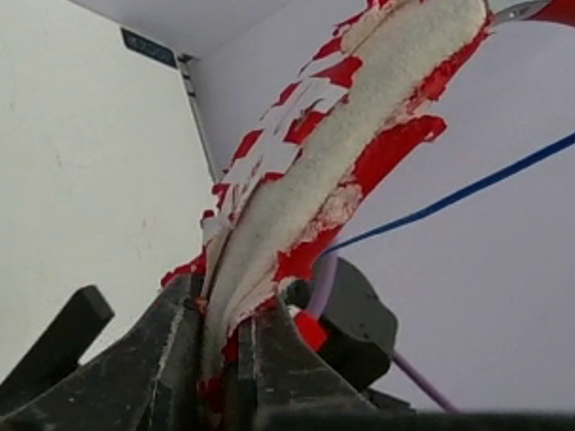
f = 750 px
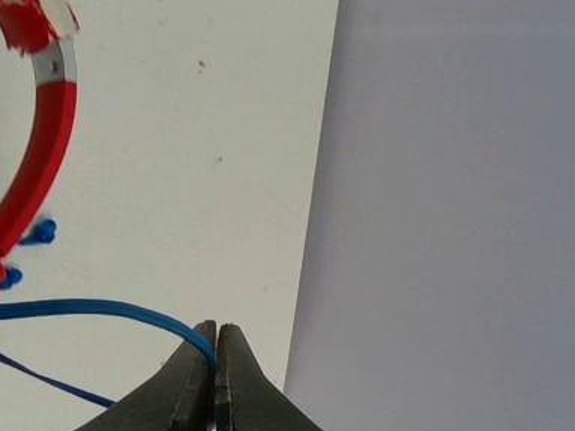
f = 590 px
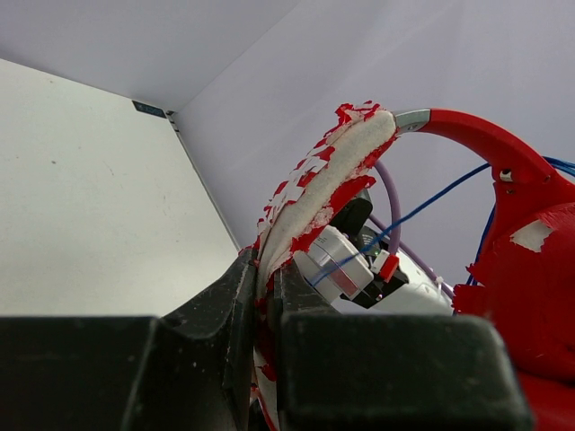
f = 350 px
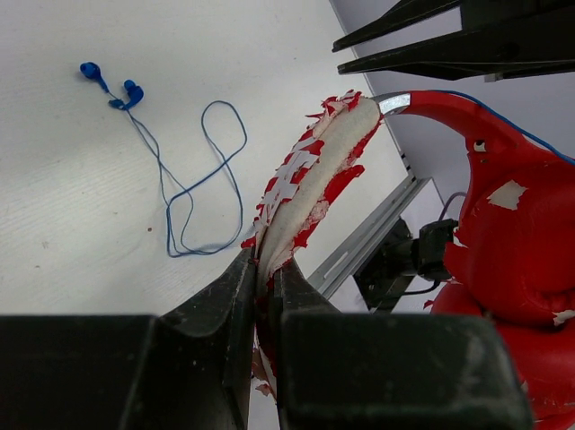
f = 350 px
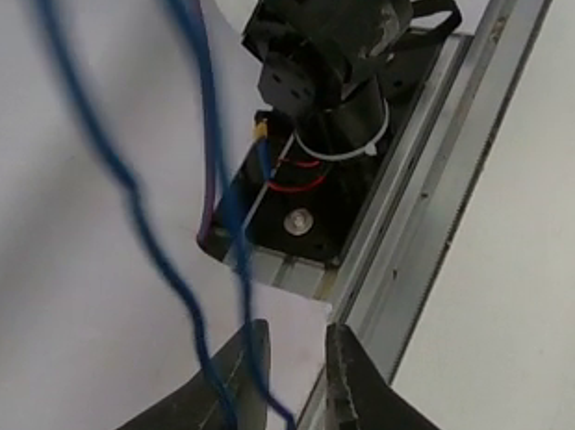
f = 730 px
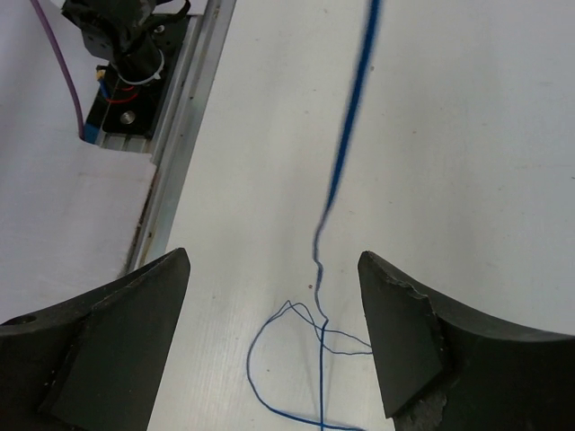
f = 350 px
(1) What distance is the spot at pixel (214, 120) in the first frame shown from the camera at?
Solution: About 108.8 cm
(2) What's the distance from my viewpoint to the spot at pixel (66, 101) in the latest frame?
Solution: About 48.9 cm
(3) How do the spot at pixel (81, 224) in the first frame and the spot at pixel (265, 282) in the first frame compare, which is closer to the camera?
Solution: The spot at pixel (265, 282) in the first frame
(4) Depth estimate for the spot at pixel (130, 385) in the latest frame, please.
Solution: About 9.6 cm
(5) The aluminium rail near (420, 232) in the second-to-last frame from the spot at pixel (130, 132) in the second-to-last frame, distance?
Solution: About 25.0 cm
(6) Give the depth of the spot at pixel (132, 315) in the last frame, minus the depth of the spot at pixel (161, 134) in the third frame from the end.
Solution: -30.0 cm
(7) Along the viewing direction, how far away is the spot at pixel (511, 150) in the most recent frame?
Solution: About 39.5 cm
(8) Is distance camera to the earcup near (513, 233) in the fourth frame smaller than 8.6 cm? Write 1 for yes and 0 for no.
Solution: 0
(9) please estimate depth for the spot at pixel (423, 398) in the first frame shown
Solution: About 89.8 cm
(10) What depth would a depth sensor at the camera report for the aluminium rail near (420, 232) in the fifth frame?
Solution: About 45.7 cm
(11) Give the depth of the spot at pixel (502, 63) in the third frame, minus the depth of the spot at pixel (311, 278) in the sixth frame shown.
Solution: 32.6 cm
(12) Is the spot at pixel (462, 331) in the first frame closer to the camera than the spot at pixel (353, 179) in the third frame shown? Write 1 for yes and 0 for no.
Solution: 0
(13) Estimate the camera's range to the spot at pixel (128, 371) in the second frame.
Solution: About 52.3 cm
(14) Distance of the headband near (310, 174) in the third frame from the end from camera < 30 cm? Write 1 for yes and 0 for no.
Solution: 1
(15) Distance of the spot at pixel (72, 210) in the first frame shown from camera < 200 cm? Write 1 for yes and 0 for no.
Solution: 1
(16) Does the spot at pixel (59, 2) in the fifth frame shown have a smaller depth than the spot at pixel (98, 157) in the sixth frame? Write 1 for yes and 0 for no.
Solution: 0
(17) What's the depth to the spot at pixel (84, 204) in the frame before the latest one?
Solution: About 54.9 cm
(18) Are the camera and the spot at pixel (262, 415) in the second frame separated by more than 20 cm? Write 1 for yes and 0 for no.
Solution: 0
